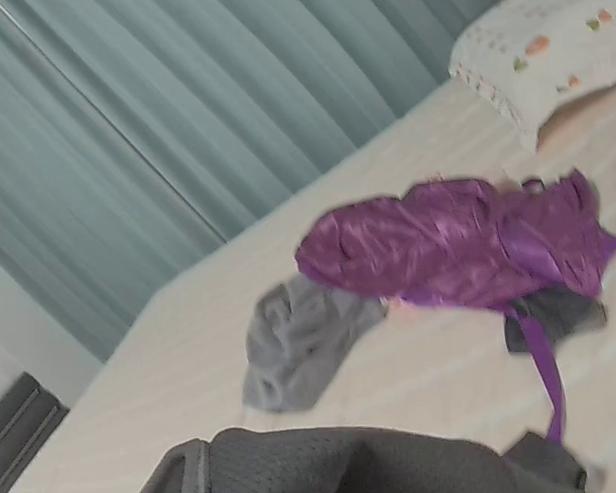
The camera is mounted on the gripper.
The distance between the lens and the point at (x=419, y=325) is forty-nine centimetres.
Seen from the camera, the point at (x=32, y=115) lies at a depth of one hundred sixty-nine centimetres.
In this image, the depth of the point at (x=172, y=226) is roughly one hundred ninety-five centimetres.
The range from the camera to the point at (x=517, y=131) is sixty-four centimetres.
The distance separating the point at (x=419, y=325) and the point at (x=32, y=115) is roughly two hundred eleven centimetres.
In camera coordinates, the point at (x=312, y=104) has a depth of one hundred fifty-five centimetres.
